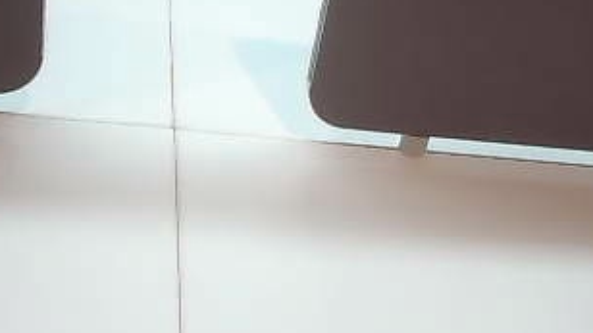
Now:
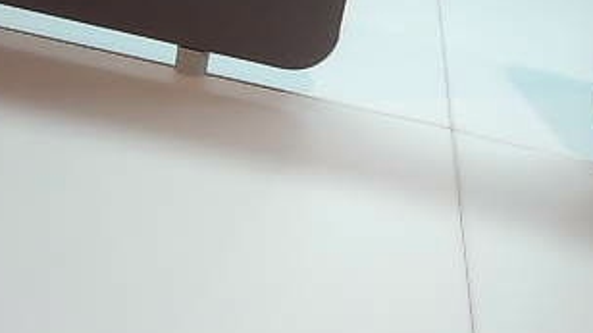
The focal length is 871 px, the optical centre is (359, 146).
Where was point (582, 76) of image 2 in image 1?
[303, 40]
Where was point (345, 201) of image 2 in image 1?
[60, 234]
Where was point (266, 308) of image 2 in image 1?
out of view
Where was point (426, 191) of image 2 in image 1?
[144, 205]
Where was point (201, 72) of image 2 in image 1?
out of view
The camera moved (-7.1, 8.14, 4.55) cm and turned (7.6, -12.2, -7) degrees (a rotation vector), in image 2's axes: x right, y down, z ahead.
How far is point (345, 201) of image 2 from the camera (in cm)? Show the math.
In image 1: (60, 234)
Lens distortion: small
Corrected for the turn = (60, 234) rotated by (-7.6, 12.2, 7) degrees = (237, 320)
Parallax in y = 320 − 201 = 119 px
Pixels from centre = 320 − 146 = 174 px
Depth = (focal length × move down − pixels from centre × move ahead) ÷ parallax = (871 × 8.14 − 174 × 4.55) ÷ 119 = (7089.94 − 791.7) ÷ 119 = 6298.24 ÷ 119 = 52.9 cm
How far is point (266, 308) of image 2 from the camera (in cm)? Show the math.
In image 1: out of view, so can't triangulate
Depth by eye ≈ 42.0 cm
